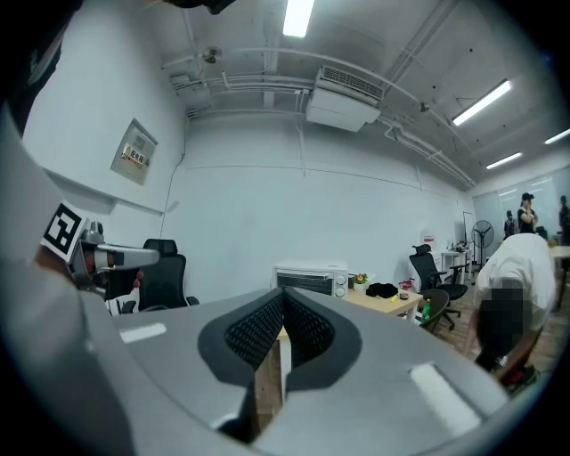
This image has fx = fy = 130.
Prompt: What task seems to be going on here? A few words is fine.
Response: Gripping a piece of wood

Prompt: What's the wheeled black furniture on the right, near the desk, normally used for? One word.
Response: Sitting

Prompt: between point column 304, row 163 and point column 319, row 265 which is further from camera
Format: JSON
Response: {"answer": "point column 304, row 163"}

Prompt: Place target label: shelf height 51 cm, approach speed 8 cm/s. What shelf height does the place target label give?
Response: The shelf height is 51 cm.

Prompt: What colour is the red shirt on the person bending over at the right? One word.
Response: White

